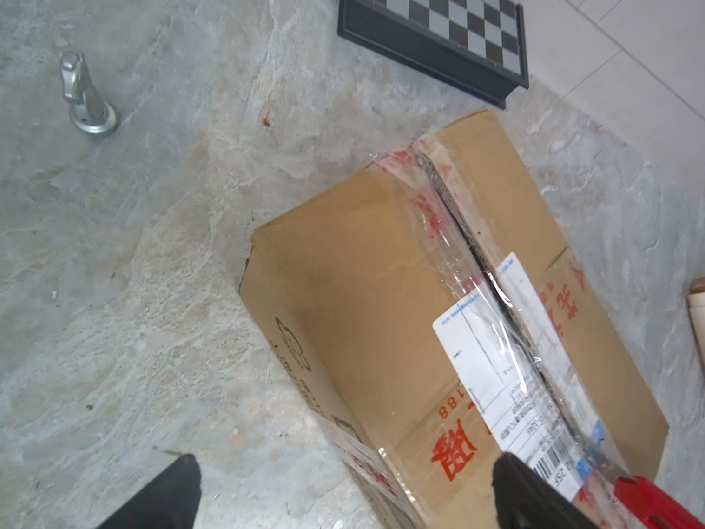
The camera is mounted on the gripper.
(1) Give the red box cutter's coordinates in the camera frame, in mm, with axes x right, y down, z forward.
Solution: 166, 107, 163
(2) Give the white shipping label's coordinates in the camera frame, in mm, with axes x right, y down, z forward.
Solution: 77, 34, 186
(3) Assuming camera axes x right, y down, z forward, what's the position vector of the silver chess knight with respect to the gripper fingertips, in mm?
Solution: -179, -177, 120
